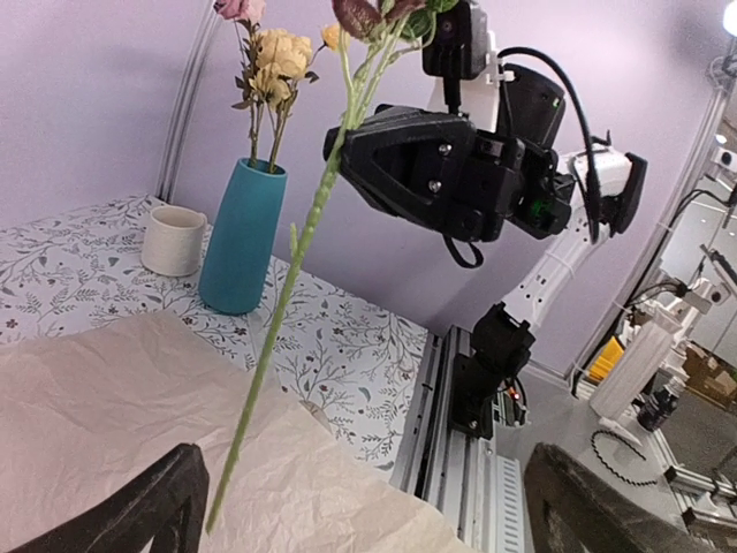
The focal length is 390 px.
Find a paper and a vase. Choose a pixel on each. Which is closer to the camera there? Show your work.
Paper: at (98, 402), depth ≈ 31.8 cm
Vase: at (244, 230), depth ≈ 49.4 cm
Compare the depths: 31.8 < 49.4
Closer to the camera: paper
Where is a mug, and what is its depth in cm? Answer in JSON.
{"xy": [175, 233], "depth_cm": 53.8}
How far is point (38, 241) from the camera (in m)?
0.485
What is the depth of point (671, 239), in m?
0.592
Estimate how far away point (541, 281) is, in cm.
50.8
